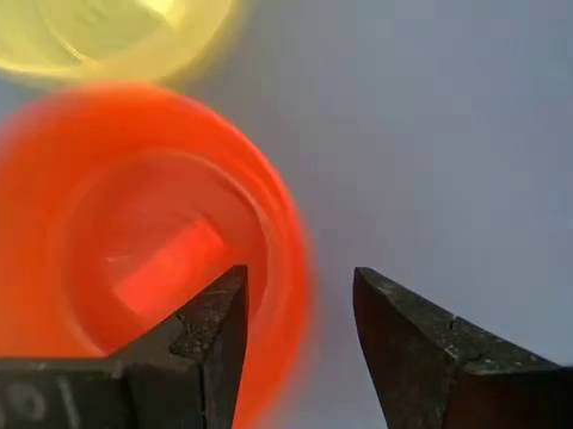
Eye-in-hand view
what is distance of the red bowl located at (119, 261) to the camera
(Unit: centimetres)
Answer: 15 cm
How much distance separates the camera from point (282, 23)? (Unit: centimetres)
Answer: 17 cm
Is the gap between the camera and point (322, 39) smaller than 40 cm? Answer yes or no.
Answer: yes
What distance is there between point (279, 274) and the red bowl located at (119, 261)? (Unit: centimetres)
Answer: 6 cm
